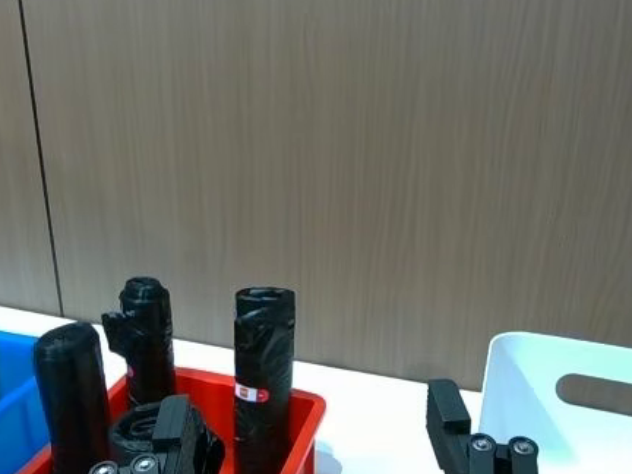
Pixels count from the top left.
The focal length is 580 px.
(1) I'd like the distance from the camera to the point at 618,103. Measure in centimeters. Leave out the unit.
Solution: 47.1
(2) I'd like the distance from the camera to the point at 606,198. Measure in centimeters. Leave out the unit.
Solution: 50.2
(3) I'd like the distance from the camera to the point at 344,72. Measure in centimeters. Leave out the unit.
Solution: 53.7
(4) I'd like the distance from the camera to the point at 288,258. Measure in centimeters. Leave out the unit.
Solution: 62.3
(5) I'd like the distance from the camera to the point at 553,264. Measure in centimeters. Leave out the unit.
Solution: 53.9
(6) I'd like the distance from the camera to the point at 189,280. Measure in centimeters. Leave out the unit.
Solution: 66.9
